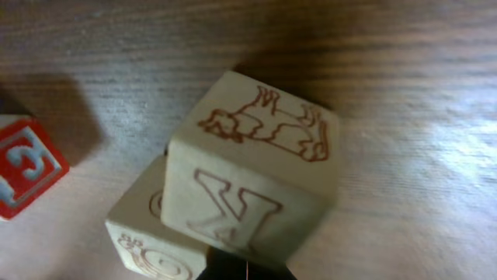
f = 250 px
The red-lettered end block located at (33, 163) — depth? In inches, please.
3.9 inches

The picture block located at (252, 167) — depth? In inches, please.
1.8 inches

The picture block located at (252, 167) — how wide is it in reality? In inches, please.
1.2 inches

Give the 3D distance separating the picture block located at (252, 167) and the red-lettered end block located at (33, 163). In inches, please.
4.0 inches

